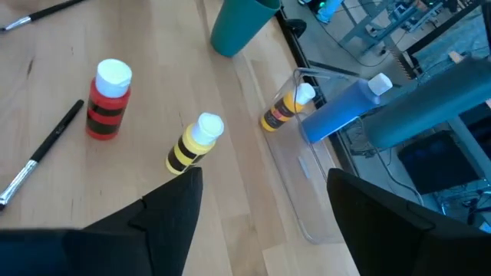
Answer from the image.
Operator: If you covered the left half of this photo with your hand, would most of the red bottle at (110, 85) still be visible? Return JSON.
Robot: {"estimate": "no"}
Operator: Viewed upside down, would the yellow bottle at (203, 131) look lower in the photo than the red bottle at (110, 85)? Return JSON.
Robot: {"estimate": "no"}
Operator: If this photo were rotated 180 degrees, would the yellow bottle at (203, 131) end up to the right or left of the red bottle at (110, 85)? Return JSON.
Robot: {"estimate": "left"}
